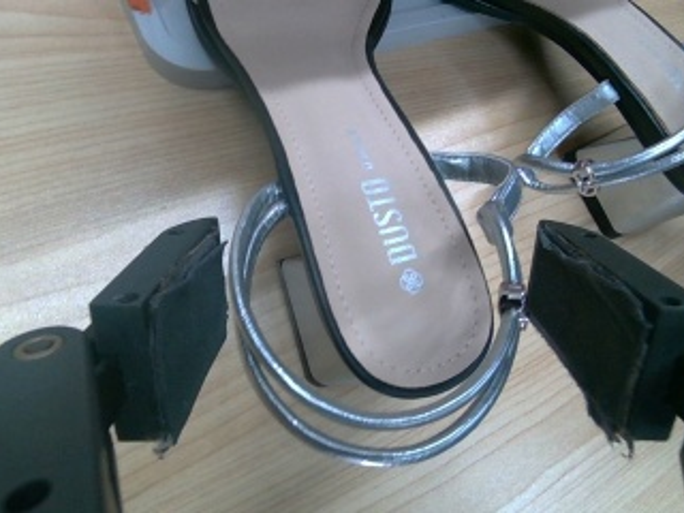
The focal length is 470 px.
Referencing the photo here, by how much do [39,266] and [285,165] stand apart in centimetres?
9.0

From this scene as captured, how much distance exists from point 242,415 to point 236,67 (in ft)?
0.385

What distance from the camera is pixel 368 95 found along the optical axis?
0.158 metres

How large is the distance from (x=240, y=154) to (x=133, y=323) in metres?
0.124

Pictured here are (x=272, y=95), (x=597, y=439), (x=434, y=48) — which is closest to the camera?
(x=272, y=95)

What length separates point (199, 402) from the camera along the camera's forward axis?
0.156 m

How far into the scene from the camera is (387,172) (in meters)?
0.145

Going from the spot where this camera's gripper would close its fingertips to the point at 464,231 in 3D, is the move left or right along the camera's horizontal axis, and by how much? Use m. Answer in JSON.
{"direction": "right", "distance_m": 0.030}

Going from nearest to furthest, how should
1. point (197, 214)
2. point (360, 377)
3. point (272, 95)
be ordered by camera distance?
point (360, 377)
point (272, 95)
point (197, 214)

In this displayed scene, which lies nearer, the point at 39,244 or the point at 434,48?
the point at 39,244

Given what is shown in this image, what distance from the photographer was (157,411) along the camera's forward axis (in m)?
0.075

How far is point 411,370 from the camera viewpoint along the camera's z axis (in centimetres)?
12.7

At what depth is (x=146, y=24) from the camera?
0.176 meters

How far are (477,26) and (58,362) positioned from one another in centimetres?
24.3

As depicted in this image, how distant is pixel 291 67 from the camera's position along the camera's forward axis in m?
0.158

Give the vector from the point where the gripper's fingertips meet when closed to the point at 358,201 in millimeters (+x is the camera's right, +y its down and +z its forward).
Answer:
(-1, -12, 31)

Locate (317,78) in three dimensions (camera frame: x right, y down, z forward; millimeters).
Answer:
(-8, -61, 158)

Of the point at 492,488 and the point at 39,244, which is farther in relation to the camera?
the point at 492,488

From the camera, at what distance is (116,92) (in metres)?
0.177

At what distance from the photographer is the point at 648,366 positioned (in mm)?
71

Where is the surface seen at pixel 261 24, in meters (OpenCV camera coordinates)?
(-0.029, -0.083, 0.166)

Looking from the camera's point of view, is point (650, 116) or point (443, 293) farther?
point (650, 116)

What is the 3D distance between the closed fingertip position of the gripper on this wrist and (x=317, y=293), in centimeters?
2.9

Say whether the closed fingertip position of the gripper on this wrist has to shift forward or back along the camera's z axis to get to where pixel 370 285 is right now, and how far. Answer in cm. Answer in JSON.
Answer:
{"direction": "forward", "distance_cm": 2.4}

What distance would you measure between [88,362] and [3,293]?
10.9cm

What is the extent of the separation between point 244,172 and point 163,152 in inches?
1.21

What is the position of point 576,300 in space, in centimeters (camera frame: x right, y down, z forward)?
(4.4, 0.8, 8.7)
